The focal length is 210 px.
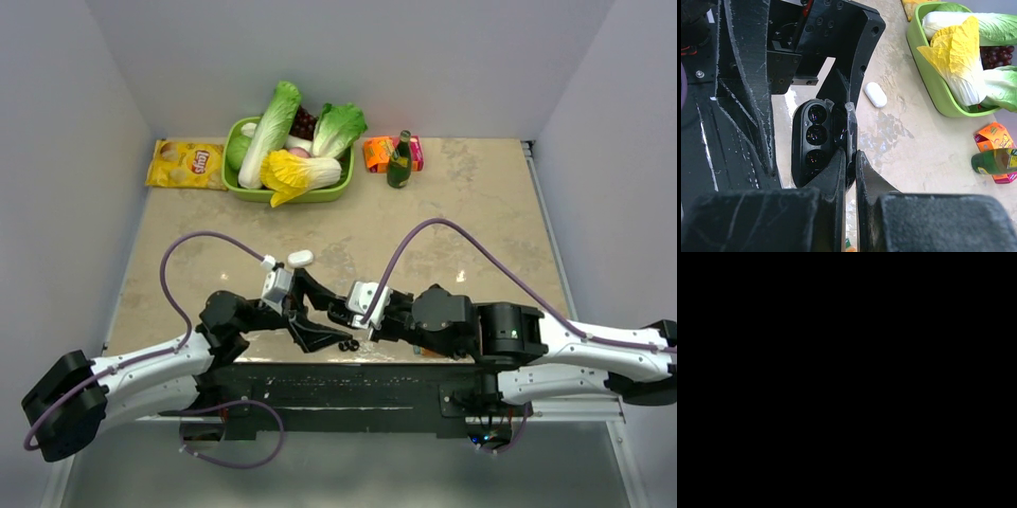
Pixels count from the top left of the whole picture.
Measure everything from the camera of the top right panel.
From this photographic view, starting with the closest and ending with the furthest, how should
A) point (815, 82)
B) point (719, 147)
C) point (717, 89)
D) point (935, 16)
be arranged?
point (717, 89), point (815, 82), point (719, 147), point (935, 16)

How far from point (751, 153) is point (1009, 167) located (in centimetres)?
58.4

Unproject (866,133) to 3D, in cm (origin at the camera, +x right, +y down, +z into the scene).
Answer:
(3.3, 0.9, 48.6)

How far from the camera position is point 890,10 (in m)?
0.633

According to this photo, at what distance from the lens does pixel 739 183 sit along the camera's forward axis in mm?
358

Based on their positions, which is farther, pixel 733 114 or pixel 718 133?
pixel 718 133

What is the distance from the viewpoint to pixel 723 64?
13.9cm

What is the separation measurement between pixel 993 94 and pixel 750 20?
590 mm

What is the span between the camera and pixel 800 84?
0.690 ft

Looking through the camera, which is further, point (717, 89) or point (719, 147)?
point (719, 147)

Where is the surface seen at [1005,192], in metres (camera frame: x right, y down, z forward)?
(0.458, 0.191, 0.612)

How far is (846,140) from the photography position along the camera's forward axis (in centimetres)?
13.8

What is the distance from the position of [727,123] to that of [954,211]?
426 millimetres

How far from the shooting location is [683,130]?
346 millimetres

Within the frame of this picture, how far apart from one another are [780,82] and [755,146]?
0.064m

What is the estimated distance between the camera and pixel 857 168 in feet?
0.343

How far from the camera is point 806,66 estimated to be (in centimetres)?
19.5
